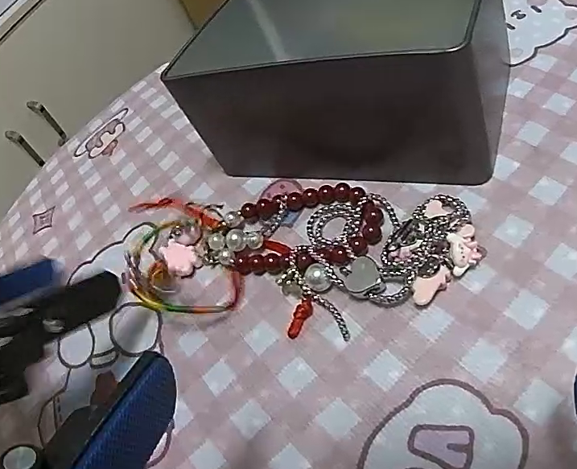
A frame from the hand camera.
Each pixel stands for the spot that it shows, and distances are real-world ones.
<question>How far from the spot at pixel (134, 438) is the spot at pixel (174, 78)? Tell me briefly.</question>
<answer>Looks like 16.4 cm.</answer>
<question>Judging from the image, how far is the spot at pixel (363, 421) from the spot at pixel (394, 240)? Tell me briefly.</question>
<answer>About 7.2 cm apart.</answer>
<question>how far apart the spot at pixel (51, 415) and the spot at pixel (47, 251)
Tell me briefly.</question>
<answer>My estimate is 11.9 cm.</answer>
<question>When you look at this photo, can you tell me which of the two, the spot at pixel (174, 78) or the spot at pixel (134, 438), is positioned farther away from the camera that took it? Tell me briefly.</question>
<answer>The spot at pixel (174, 78) is the farther one.</answer>
<question>depth from camera for the spot at pixel (51, 415)
Tell me briefly.</question>
<answer>Around 21.7 cm.</answer>
<question>i need the depth for the spot at pixel (47, 251)
Tell me briefly.</question>
<answer>About 29.9 cm.</answer>
<question>Depth to the spot at pixel (363, 421), please. Tell me briefly.</question>
<answer>15.8 cm or so.</answer>
<question>I'd like the distance from the camera to the spot at pixel (394, 240). Tell me briefly.</question>
<answer>Around 19.2 cm.</answer>
